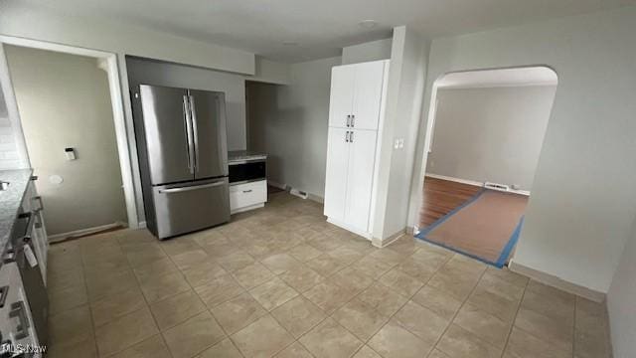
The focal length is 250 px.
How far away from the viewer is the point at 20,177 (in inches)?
86.4

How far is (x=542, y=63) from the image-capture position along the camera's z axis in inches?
93.7

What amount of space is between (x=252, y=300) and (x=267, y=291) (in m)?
0.16

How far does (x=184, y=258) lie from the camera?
8.87 ft

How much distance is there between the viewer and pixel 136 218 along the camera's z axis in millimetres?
3285

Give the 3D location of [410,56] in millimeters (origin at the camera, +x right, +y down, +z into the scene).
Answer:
(1015, -1340, 2762)

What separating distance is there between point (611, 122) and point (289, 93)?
4323 mm

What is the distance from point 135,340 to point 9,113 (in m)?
2.55

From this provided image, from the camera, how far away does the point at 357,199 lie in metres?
3.30

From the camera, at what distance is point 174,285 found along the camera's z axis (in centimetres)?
225

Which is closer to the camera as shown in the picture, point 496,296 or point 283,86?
point 496,296

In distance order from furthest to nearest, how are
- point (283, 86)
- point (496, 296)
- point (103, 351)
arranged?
point (283, 86), point (496, 296), point (103, 351)

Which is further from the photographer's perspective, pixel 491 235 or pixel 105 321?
pixel 491 235

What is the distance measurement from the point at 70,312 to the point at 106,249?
1037 millimetres

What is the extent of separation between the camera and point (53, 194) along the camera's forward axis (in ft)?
11.4

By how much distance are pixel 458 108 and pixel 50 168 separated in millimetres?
8187

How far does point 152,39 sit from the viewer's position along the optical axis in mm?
3068

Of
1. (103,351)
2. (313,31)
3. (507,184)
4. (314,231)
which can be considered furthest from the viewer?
(507,184)

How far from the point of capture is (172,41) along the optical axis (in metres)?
3.22

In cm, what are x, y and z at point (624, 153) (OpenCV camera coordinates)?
(254, -21, 209)

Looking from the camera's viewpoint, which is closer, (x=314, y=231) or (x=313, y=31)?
(x=313, y=31)

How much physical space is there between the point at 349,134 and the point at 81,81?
3.69 m

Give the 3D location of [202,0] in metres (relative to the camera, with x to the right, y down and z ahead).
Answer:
(-1.01, -1.56, 2.21)
